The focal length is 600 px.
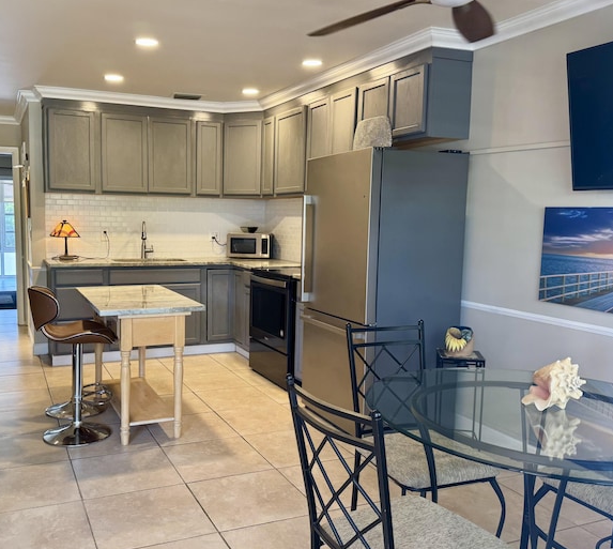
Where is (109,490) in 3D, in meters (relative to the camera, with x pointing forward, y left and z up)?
(3.03, 0.99, -1.09)

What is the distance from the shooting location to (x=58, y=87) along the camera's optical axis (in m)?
5.53

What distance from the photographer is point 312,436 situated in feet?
12.1

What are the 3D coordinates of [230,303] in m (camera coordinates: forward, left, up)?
(6.09, 0.77, -0.29)

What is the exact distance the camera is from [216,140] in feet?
20.4

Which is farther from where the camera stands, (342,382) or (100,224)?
(100,224)

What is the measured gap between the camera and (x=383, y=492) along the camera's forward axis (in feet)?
4.90

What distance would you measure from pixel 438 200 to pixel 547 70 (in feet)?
3.03

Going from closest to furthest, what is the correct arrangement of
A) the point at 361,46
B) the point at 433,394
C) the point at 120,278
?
the point at 433,394
the point at 361,46
the point at 120,278

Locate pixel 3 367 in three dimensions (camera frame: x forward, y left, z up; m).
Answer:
(5.39, 2.71, -0.83)

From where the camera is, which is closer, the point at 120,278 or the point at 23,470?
the point at 23,470

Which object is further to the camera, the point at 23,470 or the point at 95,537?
the point at 23,470

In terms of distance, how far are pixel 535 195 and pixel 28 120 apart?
4.80 metres

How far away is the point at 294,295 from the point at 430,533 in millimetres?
3103

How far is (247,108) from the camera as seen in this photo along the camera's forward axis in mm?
6124

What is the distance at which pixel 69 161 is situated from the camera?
575 cm

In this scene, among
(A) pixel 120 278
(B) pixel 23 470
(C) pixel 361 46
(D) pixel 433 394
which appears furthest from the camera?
(A) pixel 120 278

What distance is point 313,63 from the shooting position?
14.6ft

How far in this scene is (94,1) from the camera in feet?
10.7

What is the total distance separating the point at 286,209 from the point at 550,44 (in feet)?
11.6

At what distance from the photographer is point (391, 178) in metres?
3.48

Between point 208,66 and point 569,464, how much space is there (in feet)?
13.0

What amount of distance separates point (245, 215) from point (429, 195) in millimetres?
3509
